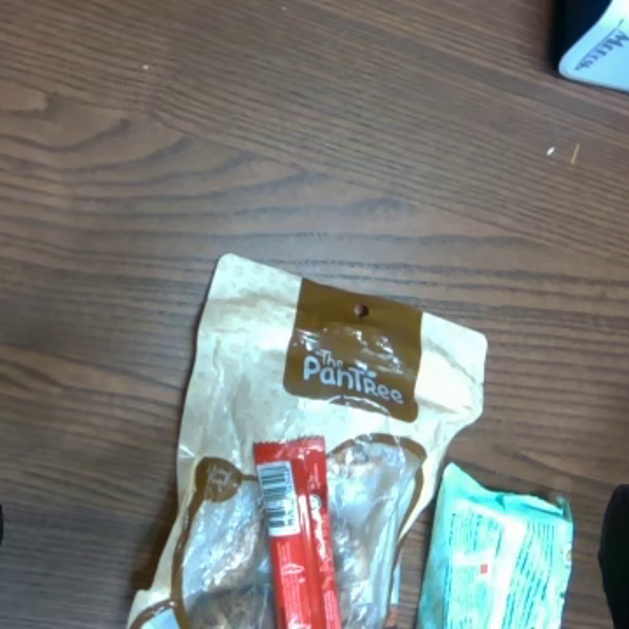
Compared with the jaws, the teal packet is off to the right.
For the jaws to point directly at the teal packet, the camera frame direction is down.
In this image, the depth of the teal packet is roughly 28.7 centimeters.
